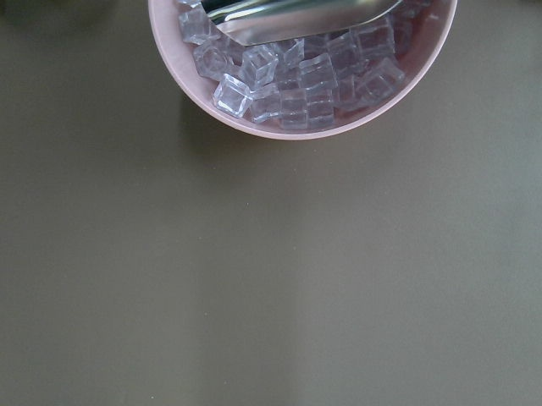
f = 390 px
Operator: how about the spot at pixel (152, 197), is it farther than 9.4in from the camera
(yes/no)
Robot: yes
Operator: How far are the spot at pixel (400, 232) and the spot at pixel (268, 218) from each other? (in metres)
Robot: Best guess: 0.114m.
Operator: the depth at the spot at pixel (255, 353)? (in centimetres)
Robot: The camera is 34.9cm from the spot at pixel (255, 353).
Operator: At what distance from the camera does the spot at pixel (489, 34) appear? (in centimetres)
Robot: About 32.4cm from the camera.
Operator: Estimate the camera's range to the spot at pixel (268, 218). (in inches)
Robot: Its depth is about 13.6in.
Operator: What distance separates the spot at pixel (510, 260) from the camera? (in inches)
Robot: Looks like 12.7in.
